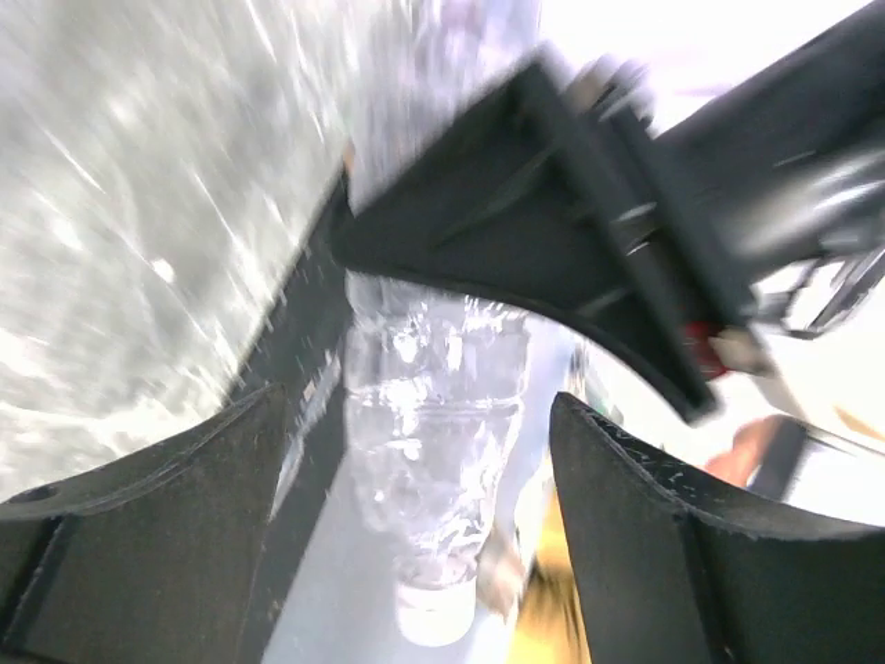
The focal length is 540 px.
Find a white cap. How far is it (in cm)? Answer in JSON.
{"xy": [434, 619], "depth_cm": 18.5}
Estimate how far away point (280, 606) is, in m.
0.388
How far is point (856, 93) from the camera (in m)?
0.137
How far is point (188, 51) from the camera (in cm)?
29.1
